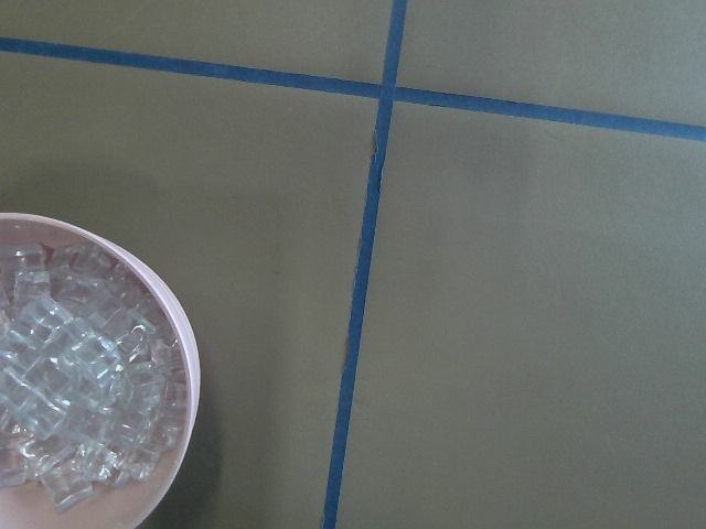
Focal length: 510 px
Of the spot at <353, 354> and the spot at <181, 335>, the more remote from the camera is the spot at <353, 354>.
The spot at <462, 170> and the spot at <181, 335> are twenty-two centimetres apart.
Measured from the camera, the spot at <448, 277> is thirty-seven centimetres away.
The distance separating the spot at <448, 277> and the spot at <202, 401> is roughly twenty centimetres.
